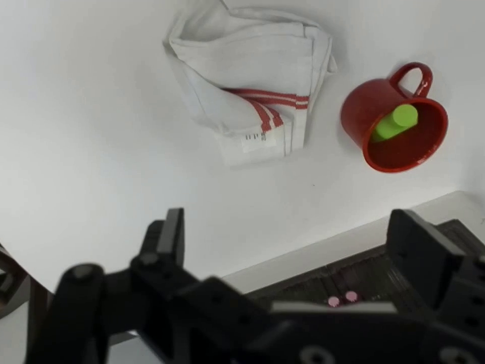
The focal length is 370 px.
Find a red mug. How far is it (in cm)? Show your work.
Location: (394, 154)
Opposite edges: (378, 79), (416, 165)
Size in pixels = sqrt((416 - 378)**2 + (165 - 79)**2) = 94 px
Real size ~ 10.5 cm
Distance = focal length * real size / size in pixels = 370 * 10.5 / 94 = 41.3 cm
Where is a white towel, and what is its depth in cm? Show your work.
Location: (252, 61)
Opposite edges: (175, 73), (315, 99)
Size in pixels = sqrt((315 - 175)**2 + (99 - 73)**2) = 142 px
Real size ~ 15.3 cm
Distance = focal length * real size / size in pixels = 370 * 15.3 / 142 = 39.9 cm
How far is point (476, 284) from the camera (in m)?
0.10
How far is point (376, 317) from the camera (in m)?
0.10
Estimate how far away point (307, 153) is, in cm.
48.4
